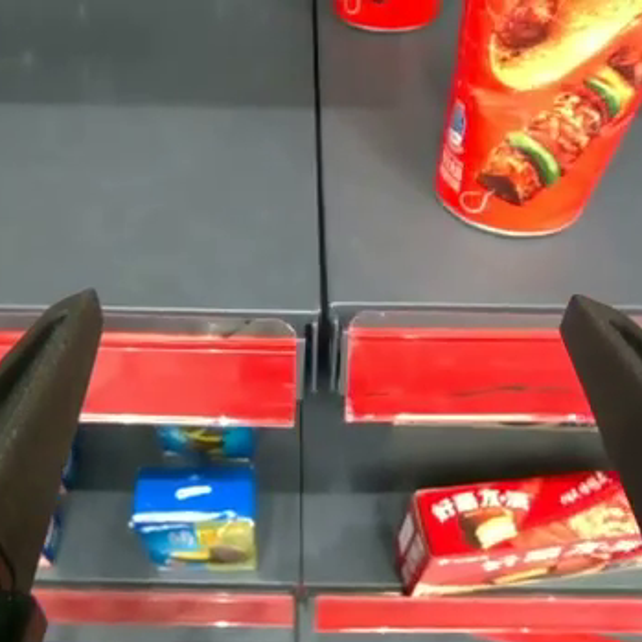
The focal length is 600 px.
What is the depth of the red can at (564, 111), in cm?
20.9
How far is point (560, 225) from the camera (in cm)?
24.2
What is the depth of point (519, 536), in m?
0.47
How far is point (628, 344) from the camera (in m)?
0.10
